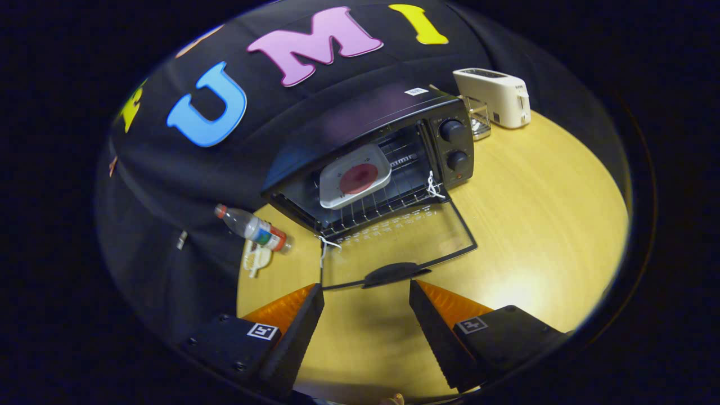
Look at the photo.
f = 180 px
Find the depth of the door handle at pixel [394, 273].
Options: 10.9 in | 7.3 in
10.9 in
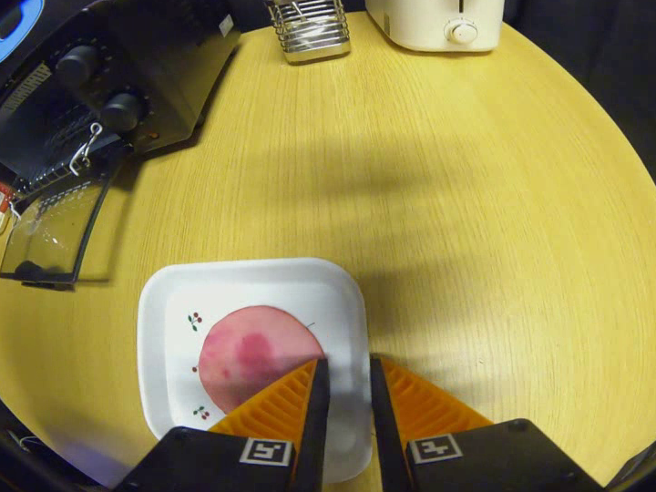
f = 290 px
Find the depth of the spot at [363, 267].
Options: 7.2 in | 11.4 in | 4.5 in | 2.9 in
7.2 in
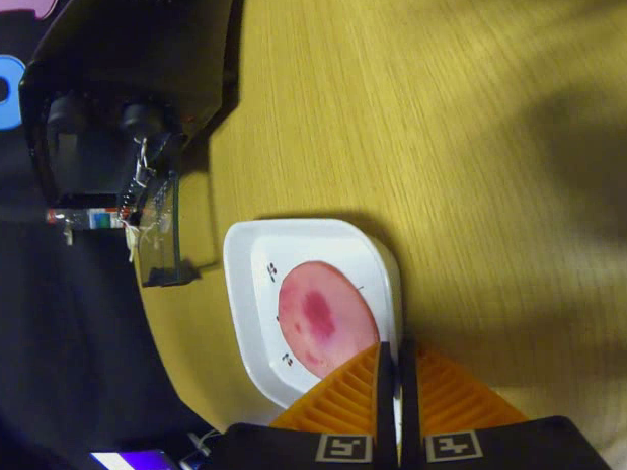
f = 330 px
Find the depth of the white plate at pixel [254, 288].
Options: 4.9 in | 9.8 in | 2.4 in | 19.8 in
9.8 in
